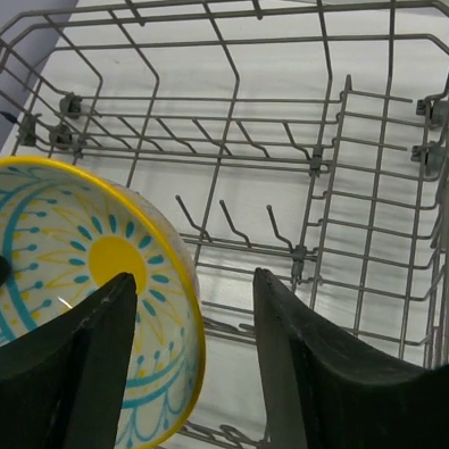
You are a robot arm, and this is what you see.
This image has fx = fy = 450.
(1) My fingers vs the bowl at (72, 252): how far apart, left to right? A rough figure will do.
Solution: Close to 6 centimetres left.
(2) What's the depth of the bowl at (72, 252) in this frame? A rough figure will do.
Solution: Roughly 20 centimetres from the viewpoint.
